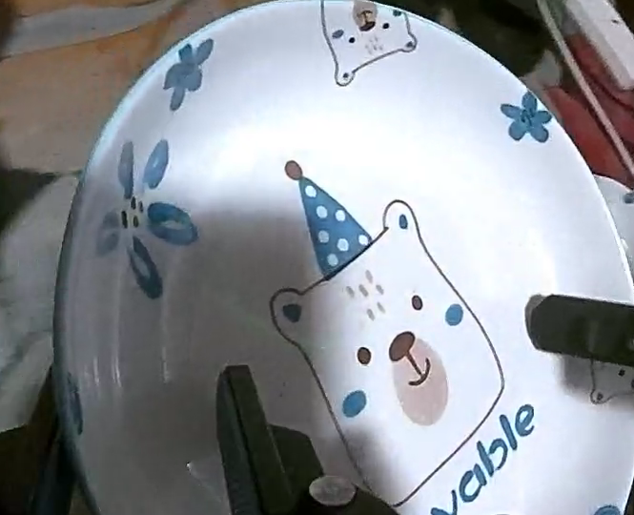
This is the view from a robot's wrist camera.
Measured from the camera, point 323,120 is 16.8 cm away.
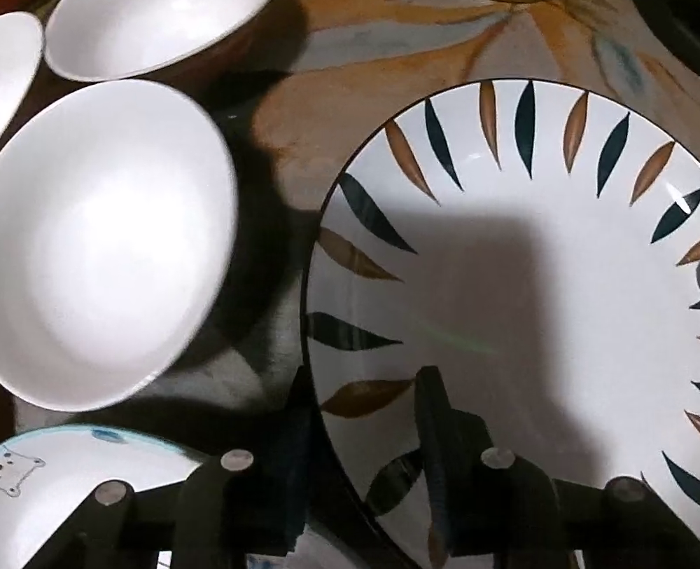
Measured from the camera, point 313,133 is 17.6 cm away.
